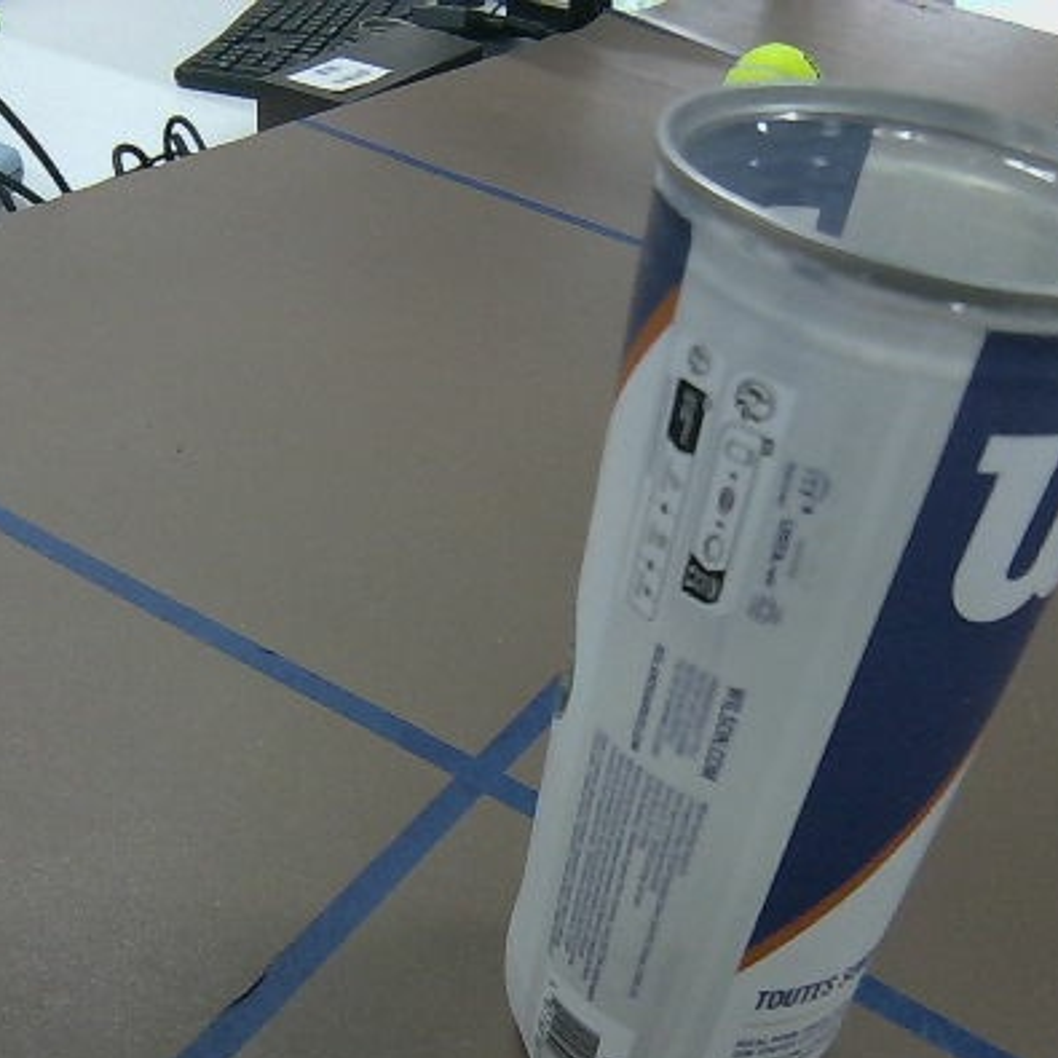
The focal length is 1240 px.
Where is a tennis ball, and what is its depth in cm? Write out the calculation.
Position in the image: (780, 60)
Edge pixels: (735, 64), (815, 64)
Size in pixels = 815 - 735 = 80 px
True size ~ 5.0 cm
Distance = focal length * true size / size in pixels = 1240 * 5.0 / 80 = 77.5 cm
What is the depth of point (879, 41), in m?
1.097
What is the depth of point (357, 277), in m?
0.615
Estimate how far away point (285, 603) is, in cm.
41.6
